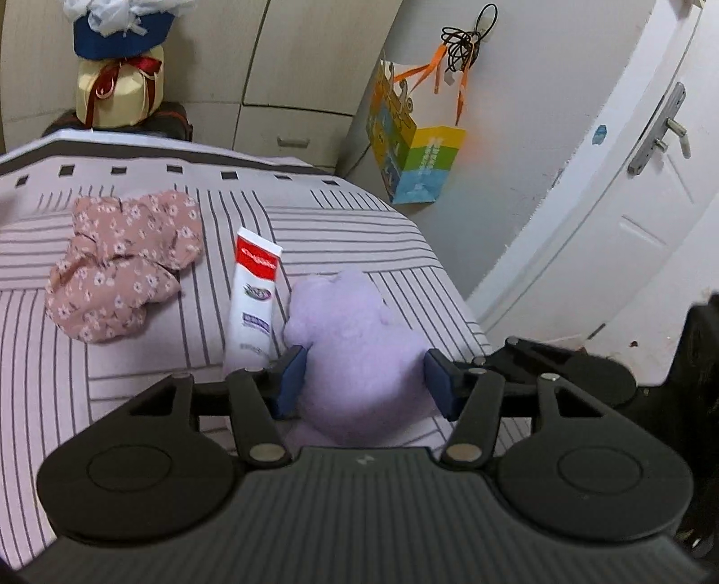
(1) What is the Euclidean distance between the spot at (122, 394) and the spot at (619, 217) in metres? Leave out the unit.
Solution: 0.809
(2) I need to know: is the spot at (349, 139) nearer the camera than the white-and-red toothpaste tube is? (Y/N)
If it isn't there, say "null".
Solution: N.
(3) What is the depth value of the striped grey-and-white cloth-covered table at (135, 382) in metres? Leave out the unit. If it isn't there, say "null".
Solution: 0.127
